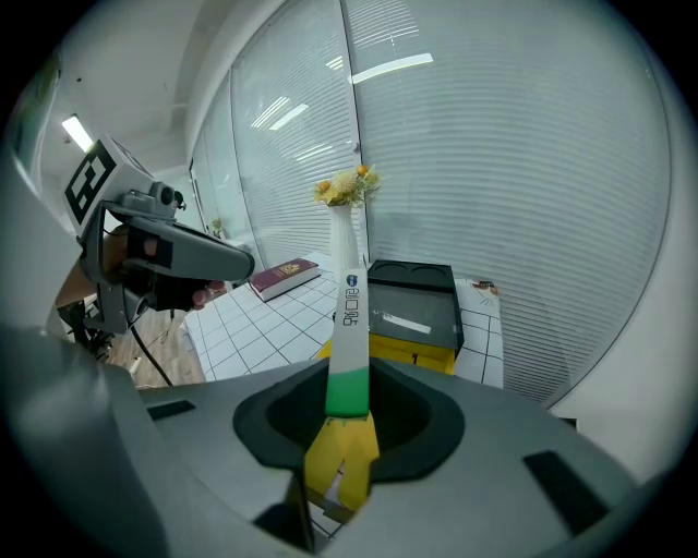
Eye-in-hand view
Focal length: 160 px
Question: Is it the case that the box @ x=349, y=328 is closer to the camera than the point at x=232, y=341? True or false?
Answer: True

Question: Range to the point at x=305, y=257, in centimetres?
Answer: 80.4 centimetres

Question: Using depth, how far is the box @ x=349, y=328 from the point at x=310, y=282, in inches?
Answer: 18.5 inches

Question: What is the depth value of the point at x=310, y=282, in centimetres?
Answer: 55.8 centimetres

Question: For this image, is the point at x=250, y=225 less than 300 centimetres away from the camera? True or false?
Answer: True

